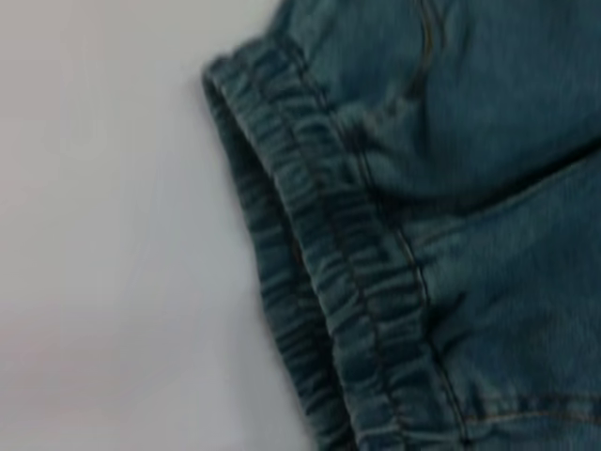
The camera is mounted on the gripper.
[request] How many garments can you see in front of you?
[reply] One
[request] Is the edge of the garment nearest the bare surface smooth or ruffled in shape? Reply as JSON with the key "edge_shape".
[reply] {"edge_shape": "ruffled"}
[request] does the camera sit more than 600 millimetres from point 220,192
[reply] Nope.
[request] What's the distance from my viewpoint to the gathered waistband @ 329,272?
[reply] Approximately 230 millimetres.
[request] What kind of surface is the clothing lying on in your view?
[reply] A plain, whitish surface
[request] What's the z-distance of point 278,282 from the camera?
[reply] Approximately 239 millimetres.
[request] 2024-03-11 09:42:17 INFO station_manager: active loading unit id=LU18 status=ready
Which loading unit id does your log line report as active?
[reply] LU18
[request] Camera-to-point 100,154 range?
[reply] Approximately 264 millimetres.
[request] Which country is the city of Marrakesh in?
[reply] Morocco
